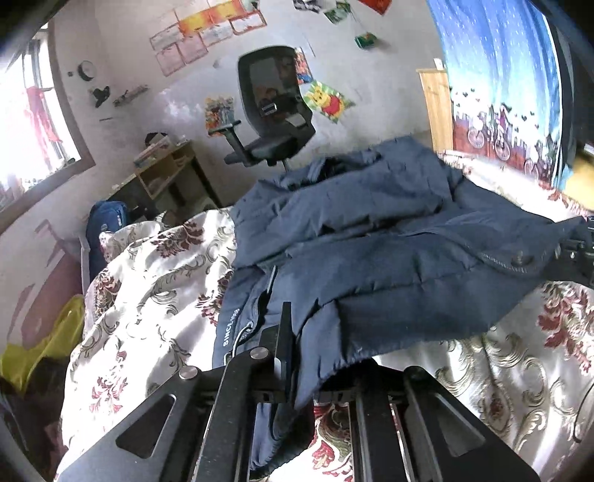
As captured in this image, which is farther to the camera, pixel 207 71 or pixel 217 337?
pixel 207 71

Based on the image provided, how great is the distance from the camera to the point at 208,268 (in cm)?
48.8

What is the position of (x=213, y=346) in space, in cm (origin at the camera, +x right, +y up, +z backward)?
(-11.3, -13.0, -27.2)

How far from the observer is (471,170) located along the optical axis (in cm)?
37.8

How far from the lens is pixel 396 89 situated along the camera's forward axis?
1.65 m

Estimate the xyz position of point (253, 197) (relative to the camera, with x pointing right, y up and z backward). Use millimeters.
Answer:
(-107, 127, -535)

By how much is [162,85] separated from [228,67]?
1.890 ft

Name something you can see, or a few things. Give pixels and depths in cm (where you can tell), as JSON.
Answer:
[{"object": "wooden shelf desk", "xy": [166, 175], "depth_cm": 104.7}, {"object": "blue printed curtain", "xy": [501, 92]}, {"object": "large dark navy padded jacket", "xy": [371, 229]}, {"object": "black office chair", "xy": [275, 107], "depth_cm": 95.4}, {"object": "yellow bag", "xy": [48, 345]}, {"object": "blue bag", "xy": [106, 218], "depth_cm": 65.3}]

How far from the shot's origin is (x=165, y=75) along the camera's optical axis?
1.21 meters

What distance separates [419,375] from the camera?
6.3 centimetres

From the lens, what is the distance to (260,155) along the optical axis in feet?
3.52

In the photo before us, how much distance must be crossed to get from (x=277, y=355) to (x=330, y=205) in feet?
0.90

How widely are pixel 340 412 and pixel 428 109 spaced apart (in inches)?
67.83

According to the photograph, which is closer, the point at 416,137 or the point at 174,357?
the point at 174,357

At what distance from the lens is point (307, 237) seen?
33.7 cm

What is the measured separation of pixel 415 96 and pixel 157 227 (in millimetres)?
2472

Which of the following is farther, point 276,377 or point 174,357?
point 174,357

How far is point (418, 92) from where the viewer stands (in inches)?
65.91
